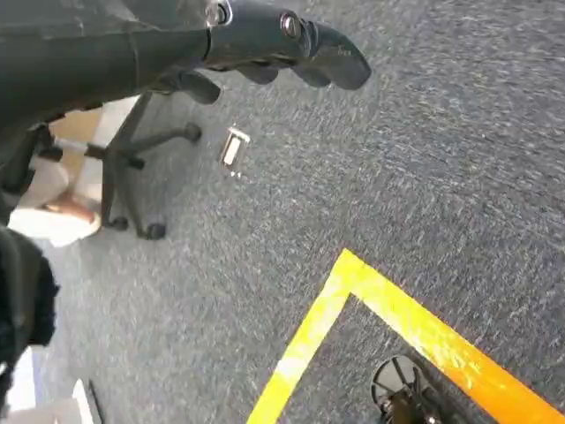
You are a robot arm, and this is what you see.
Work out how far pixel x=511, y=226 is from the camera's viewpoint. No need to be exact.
538 mm, roughly.
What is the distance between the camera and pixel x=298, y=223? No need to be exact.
I'd say 815 mm.
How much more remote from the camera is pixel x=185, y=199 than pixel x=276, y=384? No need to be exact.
Estimated 330 mm.
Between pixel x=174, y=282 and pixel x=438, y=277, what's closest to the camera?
Pixel x=438, y=277 is closer.
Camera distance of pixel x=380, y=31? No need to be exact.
Depth: 737 mm.
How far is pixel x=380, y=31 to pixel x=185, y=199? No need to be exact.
It's about 681 mm.
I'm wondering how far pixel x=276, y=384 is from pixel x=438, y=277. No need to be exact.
411 mm
